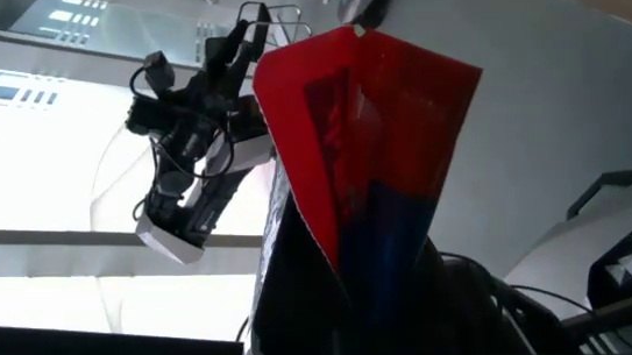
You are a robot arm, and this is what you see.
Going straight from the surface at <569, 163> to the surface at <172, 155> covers 114 cm.
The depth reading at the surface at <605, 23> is 109 cm.
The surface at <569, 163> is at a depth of 116 cm.
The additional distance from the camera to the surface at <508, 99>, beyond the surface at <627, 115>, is 35 cm.
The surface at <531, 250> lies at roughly 109 cm from the camera.
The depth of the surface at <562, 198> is 118 cm.
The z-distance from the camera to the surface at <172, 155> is 57 cm.
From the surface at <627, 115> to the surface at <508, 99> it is 40 cm.
